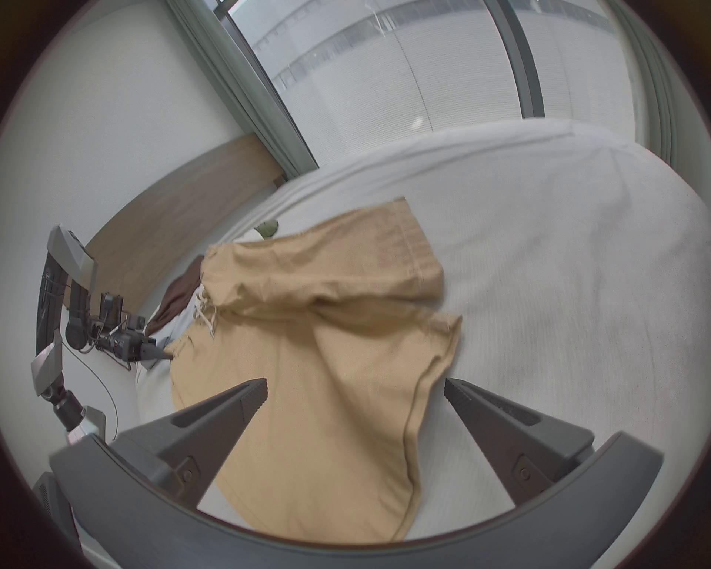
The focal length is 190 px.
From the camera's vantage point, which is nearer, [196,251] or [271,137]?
[196,251]

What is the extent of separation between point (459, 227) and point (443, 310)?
11.6 centimetres

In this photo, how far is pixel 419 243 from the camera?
20.5 cm

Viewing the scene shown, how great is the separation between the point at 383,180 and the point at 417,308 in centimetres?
38.0

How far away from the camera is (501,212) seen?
0.188m

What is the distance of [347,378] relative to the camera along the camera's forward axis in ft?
0.368

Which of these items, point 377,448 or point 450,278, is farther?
point 450,278

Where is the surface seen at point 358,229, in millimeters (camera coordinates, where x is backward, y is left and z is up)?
(-288, -5, 85)

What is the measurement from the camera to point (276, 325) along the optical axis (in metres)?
0.227

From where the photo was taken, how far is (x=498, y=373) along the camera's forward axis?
97 millimetres

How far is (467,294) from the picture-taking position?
143 millimetres

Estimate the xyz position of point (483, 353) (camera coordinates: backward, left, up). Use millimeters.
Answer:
(-109, -85, -45)

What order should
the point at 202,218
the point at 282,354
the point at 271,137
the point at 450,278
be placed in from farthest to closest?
the point at 271,137
the point at 202,218
the point at 282,354
the point at 450,278

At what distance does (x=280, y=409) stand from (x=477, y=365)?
0.163 m

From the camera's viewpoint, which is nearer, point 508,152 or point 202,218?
point 508,152

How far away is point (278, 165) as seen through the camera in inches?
48.40

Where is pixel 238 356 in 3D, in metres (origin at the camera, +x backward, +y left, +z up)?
(-0.223, 0.155, -0.094)

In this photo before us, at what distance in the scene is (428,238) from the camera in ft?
0.695

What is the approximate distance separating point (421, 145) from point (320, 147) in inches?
34.37

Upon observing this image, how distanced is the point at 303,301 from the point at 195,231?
41.72 inches

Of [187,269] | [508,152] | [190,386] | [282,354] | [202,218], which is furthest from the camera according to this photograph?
[202,218]

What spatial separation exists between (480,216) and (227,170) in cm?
132.9

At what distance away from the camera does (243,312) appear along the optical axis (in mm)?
248
